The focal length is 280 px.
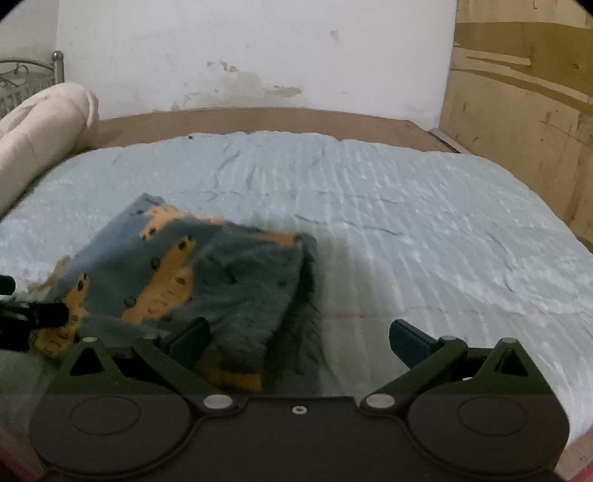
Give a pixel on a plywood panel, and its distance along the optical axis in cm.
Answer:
[519,111], 60.7 cm

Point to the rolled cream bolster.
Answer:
[40,125]

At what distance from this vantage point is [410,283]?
0.239 m

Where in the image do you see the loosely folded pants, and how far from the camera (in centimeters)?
[222,274], 19.9 centimeters

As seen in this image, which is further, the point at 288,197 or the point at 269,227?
the point at 288,197

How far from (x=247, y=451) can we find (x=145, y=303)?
0.572 feet

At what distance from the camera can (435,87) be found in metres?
1.097

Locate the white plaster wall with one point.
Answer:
(259, 48)

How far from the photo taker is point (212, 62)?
1077mm

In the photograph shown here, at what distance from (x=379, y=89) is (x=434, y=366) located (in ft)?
4.617

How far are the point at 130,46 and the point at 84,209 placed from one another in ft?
4.398

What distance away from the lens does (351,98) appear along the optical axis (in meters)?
1.190

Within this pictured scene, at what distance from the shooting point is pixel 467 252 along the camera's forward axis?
287 millimetres

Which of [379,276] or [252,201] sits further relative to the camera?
[252,201]

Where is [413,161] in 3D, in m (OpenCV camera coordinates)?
(0.227, -0.185, 0.502)

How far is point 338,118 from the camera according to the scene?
42.04 inches

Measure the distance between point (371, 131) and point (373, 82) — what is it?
43.9 cm

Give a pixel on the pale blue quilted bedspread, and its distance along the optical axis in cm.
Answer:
[407, 222], 32.8 cm

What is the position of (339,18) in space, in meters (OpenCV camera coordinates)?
(0.180, -1.090, 0.931)

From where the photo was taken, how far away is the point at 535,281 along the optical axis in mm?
241

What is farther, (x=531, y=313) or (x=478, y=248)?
(x=478, y=248)

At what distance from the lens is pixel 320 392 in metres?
0.152
